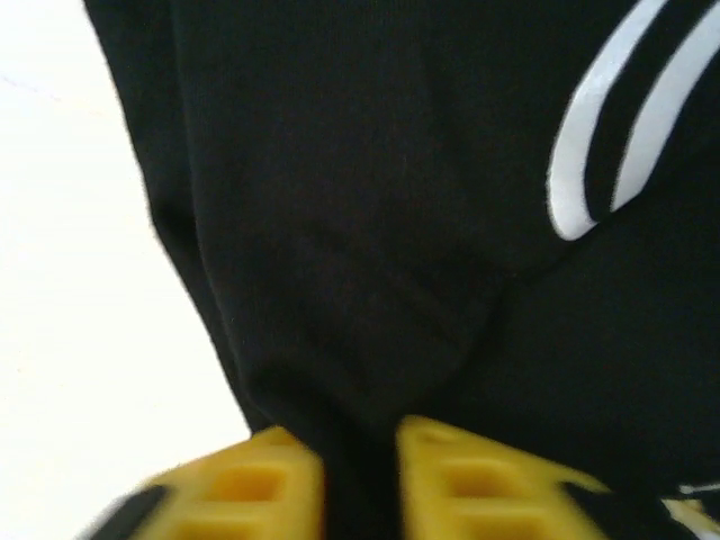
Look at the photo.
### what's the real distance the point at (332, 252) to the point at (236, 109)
That's roughly 39 millimetres.

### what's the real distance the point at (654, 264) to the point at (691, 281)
That's roughly 7 millimetres.

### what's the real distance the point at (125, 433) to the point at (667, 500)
That's roughly 121 millimetres.

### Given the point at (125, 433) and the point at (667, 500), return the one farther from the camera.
The point at (125, 433), by depth.

